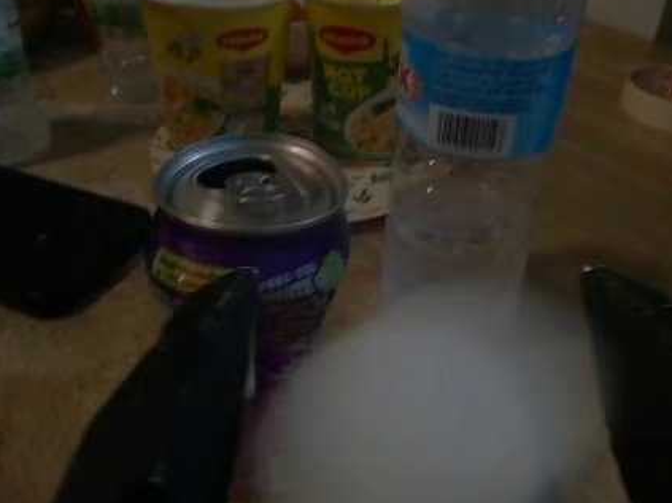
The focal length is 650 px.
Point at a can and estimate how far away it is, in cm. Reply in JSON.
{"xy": [250, 238], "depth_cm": 15.9}
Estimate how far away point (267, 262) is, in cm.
15.9
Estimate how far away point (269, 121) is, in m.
0.365
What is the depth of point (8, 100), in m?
0.362
